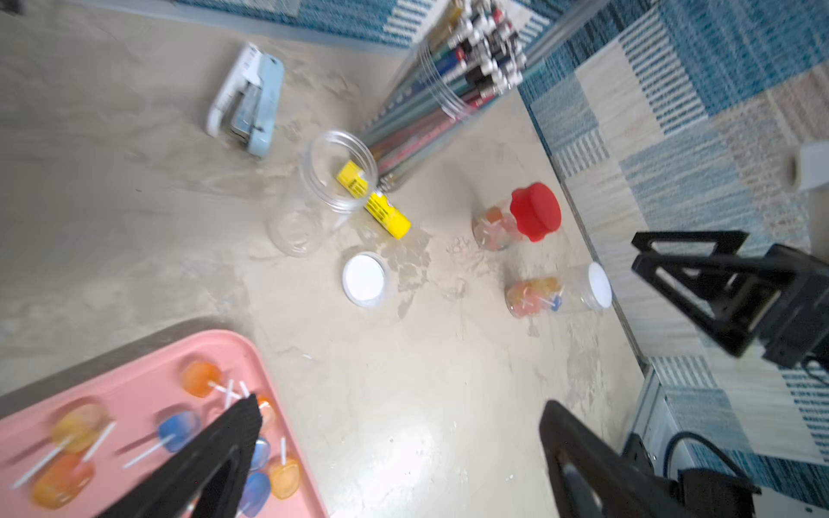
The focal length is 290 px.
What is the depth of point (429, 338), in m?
0.34
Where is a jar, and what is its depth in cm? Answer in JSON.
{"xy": [315, 206], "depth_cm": 19.7}
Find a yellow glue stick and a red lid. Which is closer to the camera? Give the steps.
Yellow glue stick: pixel (387, 214), depth: about 32.6 cm
Red lid: pixel (533, 207), depth: about 35.8 cm
Comparison: 32.6 < 35.8
Closer to the camera: yellow glue stick
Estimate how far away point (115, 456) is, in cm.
17.4
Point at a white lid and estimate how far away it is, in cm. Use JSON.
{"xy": [600, 283], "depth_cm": 35.6}
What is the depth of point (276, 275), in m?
0.26
